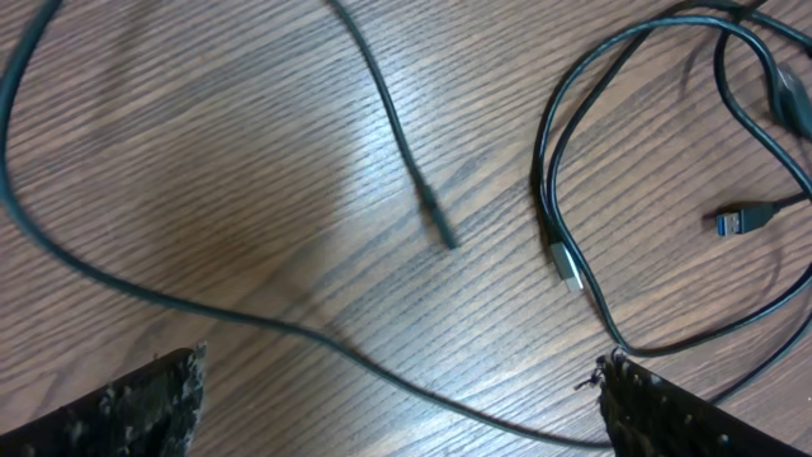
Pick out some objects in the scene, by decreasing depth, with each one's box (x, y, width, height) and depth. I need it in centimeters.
1. thin black cable: [708, 312, 104, 92]; 27.6 cm
2. black USB cable: [717, 194, 90, 43]; 24.3 cm
3. thin black cable: [532, 1, 280, 380]; 22.9 cm
4. thin black cable: [326, 0, 132, 249]; 22.0 cm

